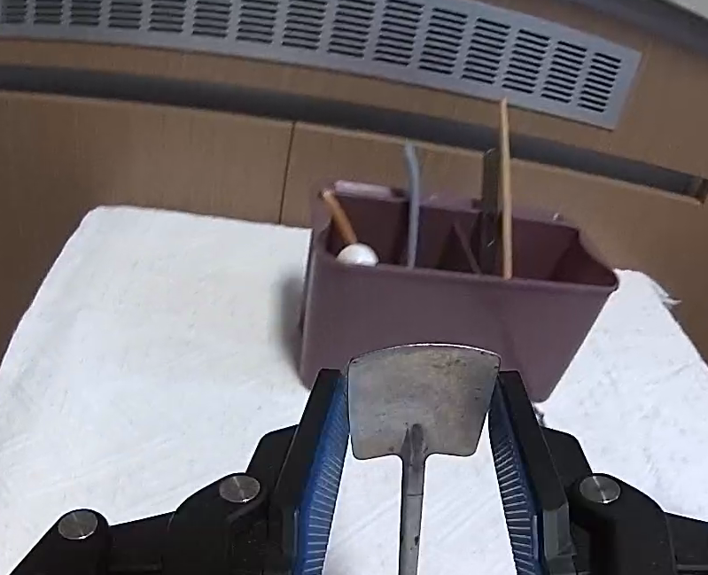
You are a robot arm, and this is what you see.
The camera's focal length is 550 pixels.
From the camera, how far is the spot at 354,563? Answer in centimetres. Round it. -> 25cm.
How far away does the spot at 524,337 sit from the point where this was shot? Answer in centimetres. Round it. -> 32cm.
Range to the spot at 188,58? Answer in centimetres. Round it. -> 40cm.
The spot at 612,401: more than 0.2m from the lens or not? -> Yes.
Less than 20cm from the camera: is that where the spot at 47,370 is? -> No.
